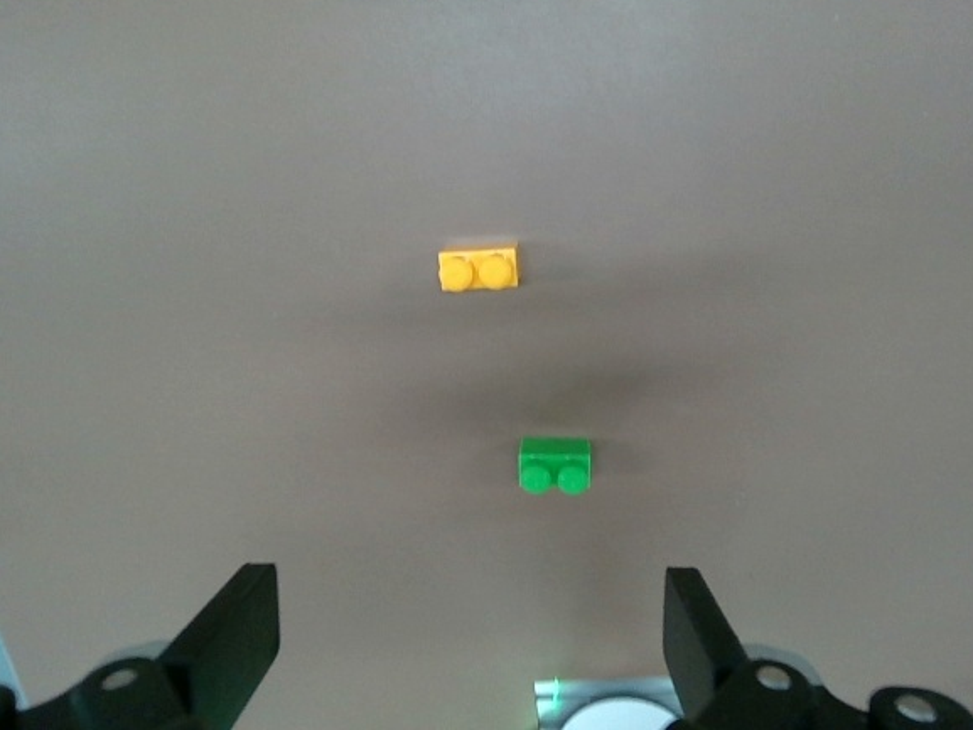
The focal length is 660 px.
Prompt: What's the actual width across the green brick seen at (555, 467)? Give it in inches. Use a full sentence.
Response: The green brick seen at (555, 467) is approximately 2.5 inches in width.

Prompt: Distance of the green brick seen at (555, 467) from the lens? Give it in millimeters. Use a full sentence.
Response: The depth of the green brick seen at (555, 467) is 568 millimeters.

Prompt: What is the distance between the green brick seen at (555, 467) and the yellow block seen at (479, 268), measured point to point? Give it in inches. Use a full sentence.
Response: The straight-line distance between the green brick seen at (555, 467) and the yellow block seen at (479, 268) is 7.3 inches.

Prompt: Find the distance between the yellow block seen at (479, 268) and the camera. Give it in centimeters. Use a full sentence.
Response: The yellow block seen at (479, 268) lies at roughly 52.1 centimeters from the camera.

